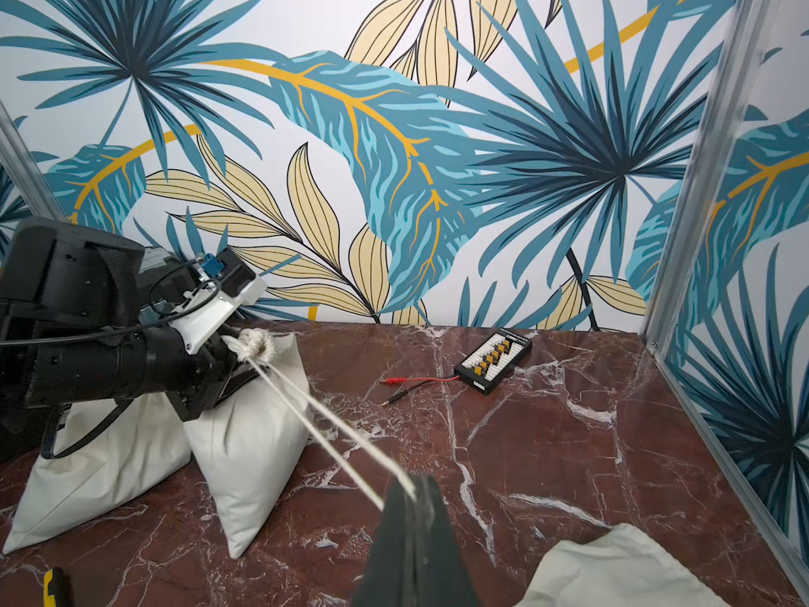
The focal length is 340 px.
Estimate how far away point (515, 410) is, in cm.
51.7
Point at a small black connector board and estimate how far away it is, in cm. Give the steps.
Location: (492, 361)
Opposite edges: (481, 345), (509, 374)
Size in pixels = sqrt((509 - 481)^2 + (374 - 345)^2) = 40 px
True size: about 6.9 cm
Distance = focal length * true size / size in pixels = 340 * 6.9 / 40 = 58.6 cm
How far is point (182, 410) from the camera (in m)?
0.327
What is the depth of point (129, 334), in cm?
28.0
